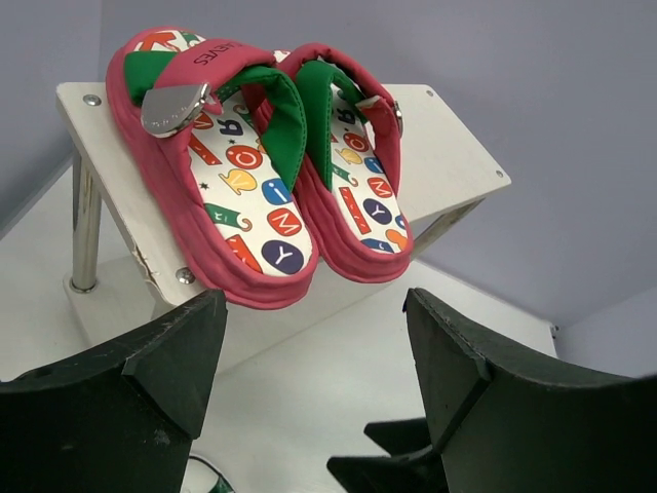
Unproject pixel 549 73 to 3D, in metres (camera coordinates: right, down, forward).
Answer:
(0.322, -0.264, 0.586)

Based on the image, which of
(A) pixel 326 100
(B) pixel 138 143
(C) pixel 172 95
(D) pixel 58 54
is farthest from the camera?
(D) pixel 58 54

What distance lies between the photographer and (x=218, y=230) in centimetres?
23.1

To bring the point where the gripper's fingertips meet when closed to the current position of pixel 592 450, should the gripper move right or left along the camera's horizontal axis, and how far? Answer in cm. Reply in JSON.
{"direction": "right", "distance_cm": 3.9}

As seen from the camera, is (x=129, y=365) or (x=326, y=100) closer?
(x=129, y=365)

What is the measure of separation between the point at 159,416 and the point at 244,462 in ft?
1.623

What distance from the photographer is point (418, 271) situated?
0.902m

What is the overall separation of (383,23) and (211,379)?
0.582 m

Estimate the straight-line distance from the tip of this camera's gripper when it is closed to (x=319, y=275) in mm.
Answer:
527

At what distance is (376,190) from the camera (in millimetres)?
326

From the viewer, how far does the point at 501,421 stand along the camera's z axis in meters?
0.070

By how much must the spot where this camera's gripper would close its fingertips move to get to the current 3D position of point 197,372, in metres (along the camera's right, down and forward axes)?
(-0.034, 0.019, -0.031)

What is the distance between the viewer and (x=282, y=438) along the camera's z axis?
1.843 ft

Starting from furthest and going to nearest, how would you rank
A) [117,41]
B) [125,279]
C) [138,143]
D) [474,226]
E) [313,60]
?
1. [474,226]
2. [117,41]
3. [125,279]
4. [313,60]
5. [138,143]

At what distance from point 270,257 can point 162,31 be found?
217 mm

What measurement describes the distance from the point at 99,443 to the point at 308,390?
1.898ft

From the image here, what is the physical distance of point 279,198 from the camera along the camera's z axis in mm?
266

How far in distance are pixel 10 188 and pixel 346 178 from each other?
1.740 feet

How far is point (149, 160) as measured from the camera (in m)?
0.256

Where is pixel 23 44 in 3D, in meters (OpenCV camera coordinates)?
(-0.365, -0.245, 0.471)

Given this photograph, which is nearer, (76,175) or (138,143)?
(138,143)

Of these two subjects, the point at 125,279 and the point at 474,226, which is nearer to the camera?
the point at 125,279

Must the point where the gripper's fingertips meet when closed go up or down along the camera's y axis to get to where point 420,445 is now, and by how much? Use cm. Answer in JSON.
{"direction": "down", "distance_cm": 17.5}

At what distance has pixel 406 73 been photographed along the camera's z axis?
61.8 centimetres

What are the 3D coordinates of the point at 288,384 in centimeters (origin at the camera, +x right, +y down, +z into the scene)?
(-6.5, 20.1, 61.1)

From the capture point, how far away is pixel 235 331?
54.9 cm

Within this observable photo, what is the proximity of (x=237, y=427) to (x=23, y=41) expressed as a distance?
0.545 metres
